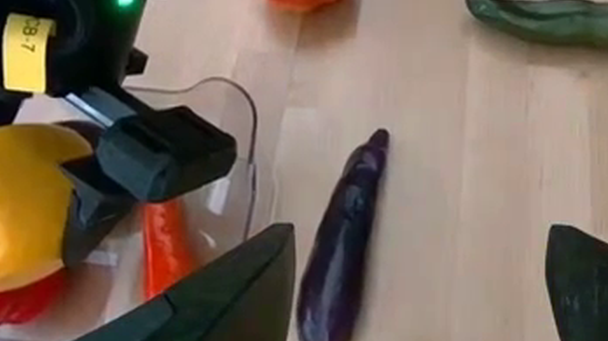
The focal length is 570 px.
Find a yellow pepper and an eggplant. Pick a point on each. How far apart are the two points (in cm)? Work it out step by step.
Yellow pepper: pixel (4, 200), depth ≈ 26.0 cm
Eggplant: pixel (341, 243), depth ≈ 36.4 cm
Offset in the image plane ≈ 15.5 cm
Depth offset = 36.4 − 26.0 = 10.4 cm
Distance = √(offset in the image plane² + depth offset²) = √(15.5² + 10.4²) = 18.7 cm
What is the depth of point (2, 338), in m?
0.37
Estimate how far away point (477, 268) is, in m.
0.39
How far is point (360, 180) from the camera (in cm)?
39.0
